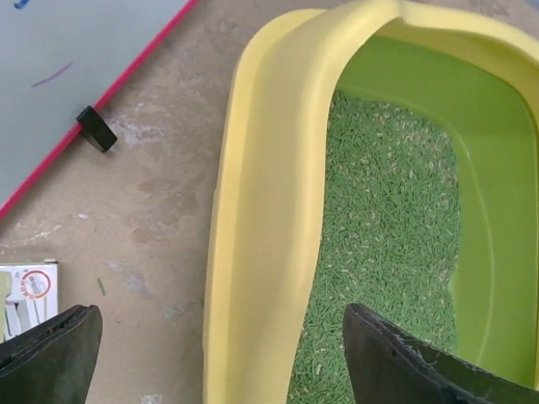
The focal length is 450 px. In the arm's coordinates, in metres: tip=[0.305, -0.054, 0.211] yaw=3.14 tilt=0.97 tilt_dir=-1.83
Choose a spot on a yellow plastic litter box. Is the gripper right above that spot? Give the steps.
Yellow plastic litter box: pixel (526, 102)
Going straight down, the gripper lands at: (139, 294)
Error right in the image ≈ 0.257 m
Error up in the image ≈ 0.140 m
Image right, in the arm's axes = (cos(yaw), sin(yaw)) = (cos(3.14), sin(3.14)) = (-1.000, 0.002)
Image up, in the arm's axes = (-sin(yaw), cos(yaw)) = (-0.002, -1.000)
Move = error right × image right + error up × image up = 0.257 × (-1.000, 0.002) + 0.140 × (-0.002, -1.000) = (-0.257, -0.139) m
Goal = tip + move = (0.305, -0.054) + (-0.257, -0.139) = (0.048, -0.193) m
Distance to move = √((-0.257)² + (-0.139)²) = 0.292 m
Lined up (within 0.02 m)? 0.292 ≥ 0.02, so no
